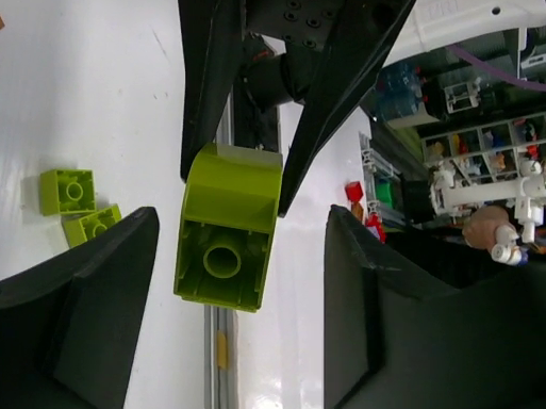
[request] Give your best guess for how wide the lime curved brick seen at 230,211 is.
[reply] Something like 1.2 in.
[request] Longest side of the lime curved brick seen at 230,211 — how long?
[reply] It comes to about 2.3 in.
